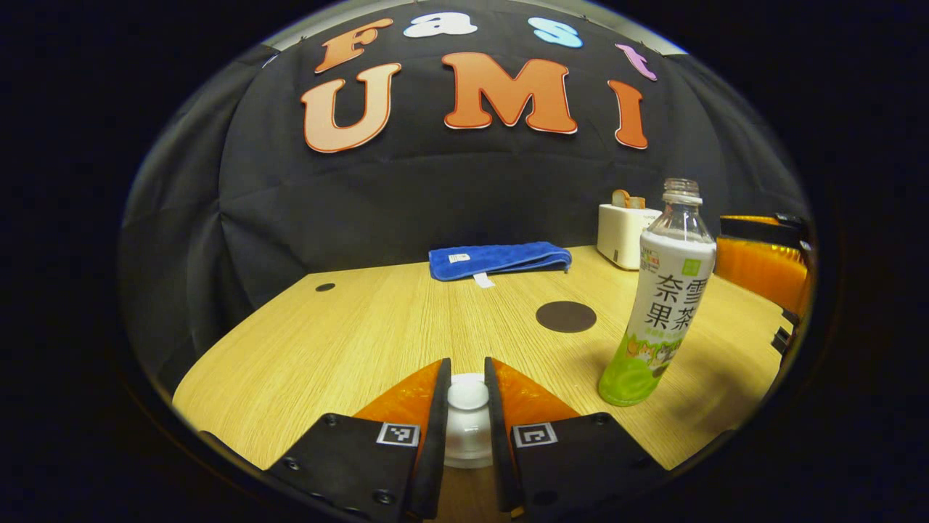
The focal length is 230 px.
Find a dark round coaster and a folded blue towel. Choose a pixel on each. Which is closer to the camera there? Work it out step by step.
Dark round coaster: at (566, 317), depth: about 33.1 cm
Folded blue towel: at (501, 259), depth: about 56.1 cm
Compare the depths: 33.1 < 56.1
Answer: dark round coaster
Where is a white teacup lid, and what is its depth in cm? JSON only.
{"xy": [468, 418], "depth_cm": 9.1}
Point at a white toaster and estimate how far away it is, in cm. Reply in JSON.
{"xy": [624, 232], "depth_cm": 45.5}
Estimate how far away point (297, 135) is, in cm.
43.2
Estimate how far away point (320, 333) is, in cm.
31.9
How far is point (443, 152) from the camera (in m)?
0.523
